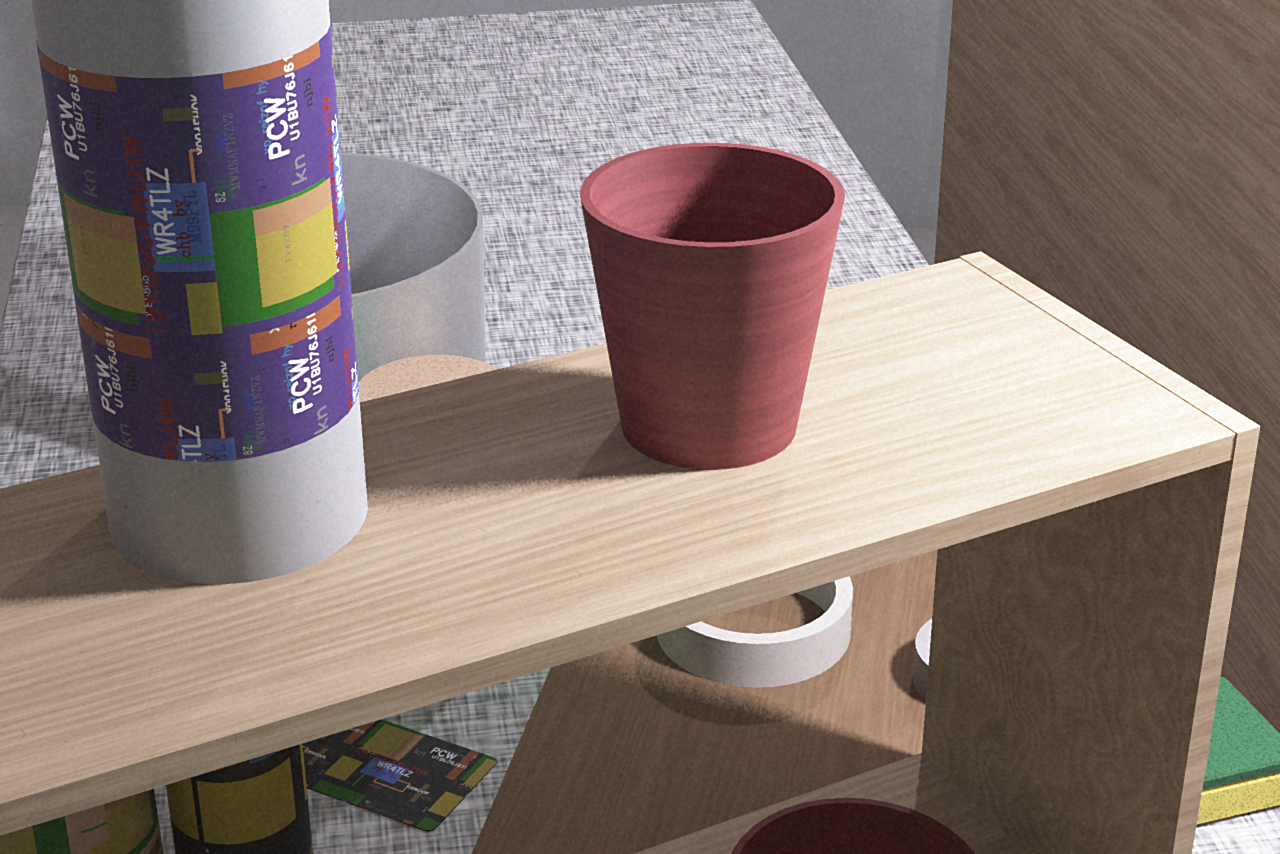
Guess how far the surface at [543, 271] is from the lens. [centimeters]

Depth: 134.5 centimeters.

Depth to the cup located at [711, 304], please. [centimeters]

That's 61.6 centimeters.

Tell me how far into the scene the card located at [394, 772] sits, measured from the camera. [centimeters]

The card located at [394, 772] sits about 90.5 centimeters away.

